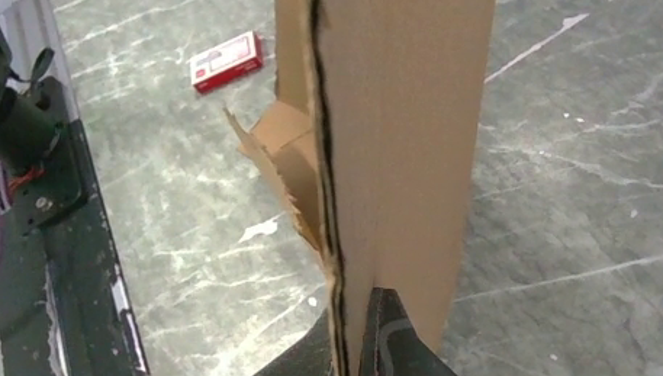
deeper of the point at <650, 301> and the point at <63, 92>:
the point at <63, 92>
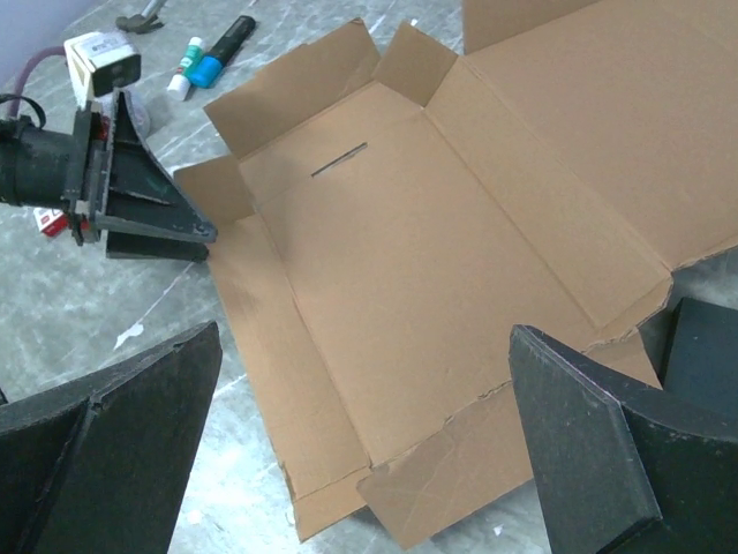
deeper of the point at <343, 105> and the point at <58, 27>:
the point at <58, 27>
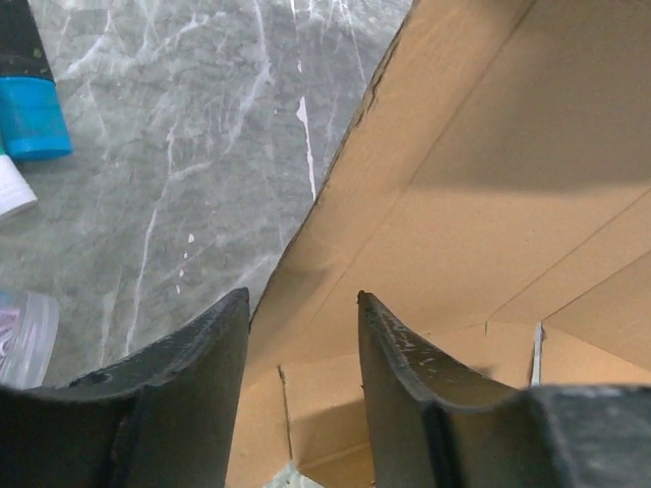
deeper of the point at <191, 393> and the point at <328, 440>:
the point at <328, 440>
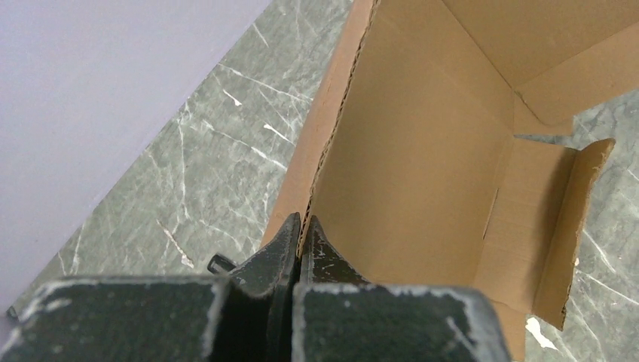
deeper of the point at <39, 96> and the point at <53, 288>:
the point at <39, 96>
